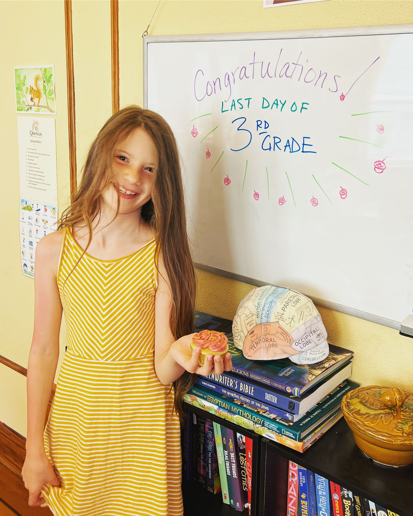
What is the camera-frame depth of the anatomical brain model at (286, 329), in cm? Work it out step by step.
Opposite edges: (232, 331), (326, 331)
Actual size across the view ≈ 21.0 cm
Size in pixels = 326 - 232 = 94 px
Focal length ≈ 460 px
Distance from the camera = focal length * actual size / size in pixels = 460 * 21.0 / 94 = 102.8 cm
